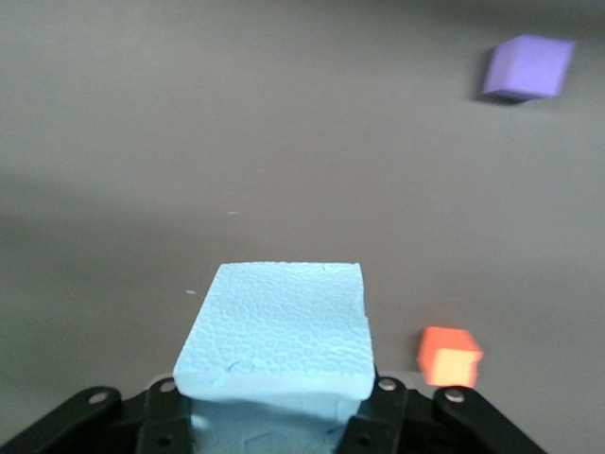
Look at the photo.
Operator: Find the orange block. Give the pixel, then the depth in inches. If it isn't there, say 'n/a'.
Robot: (452, 357), 20.7 inches
